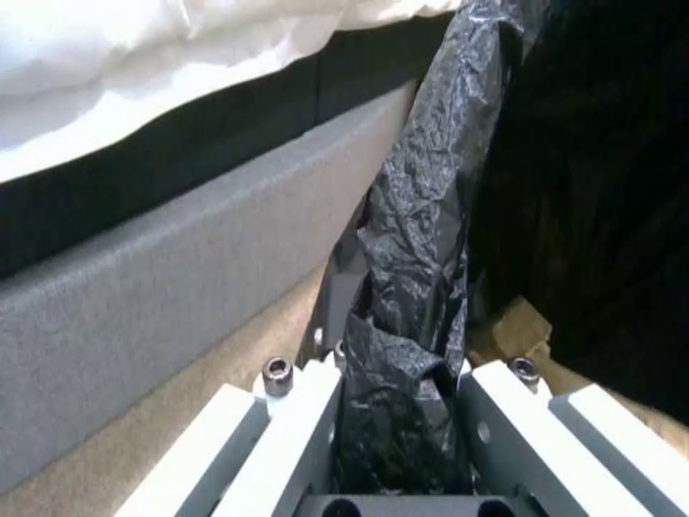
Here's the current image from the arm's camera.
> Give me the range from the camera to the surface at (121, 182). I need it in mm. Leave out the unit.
315
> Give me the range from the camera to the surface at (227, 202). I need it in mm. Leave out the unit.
402
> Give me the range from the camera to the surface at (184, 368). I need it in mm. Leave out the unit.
454
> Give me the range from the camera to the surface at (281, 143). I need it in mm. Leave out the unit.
483
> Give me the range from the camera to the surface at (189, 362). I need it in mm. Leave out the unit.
455
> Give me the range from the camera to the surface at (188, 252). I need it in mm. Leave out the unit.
382
